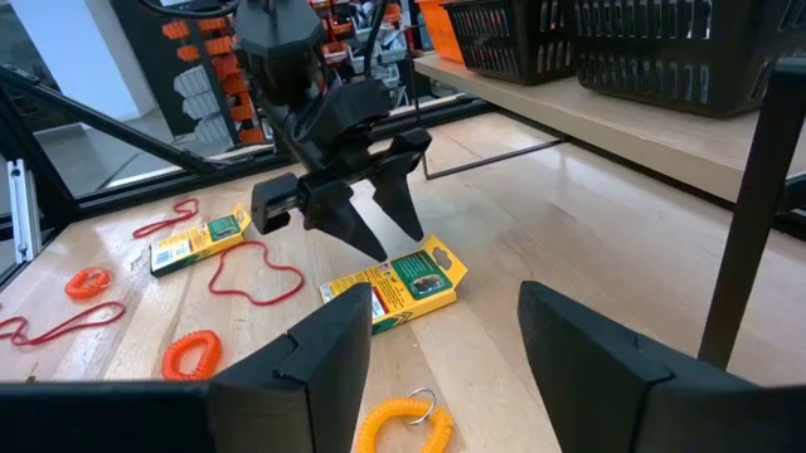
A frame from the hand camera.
- Looking down the gripper's axis, how far ahead of the tips is the box at (416, 281), in centimeters? Number only.
= 20
- Along the approach direction, how far is the orange bin at (437, 20) past the fingertips, in centimeters? Number only.
= 34
- wrist camera vertical offset from the gripper axis to the orange bin at (437, 20)
[centimeters] Number only. Use signs: + is down.
= -11
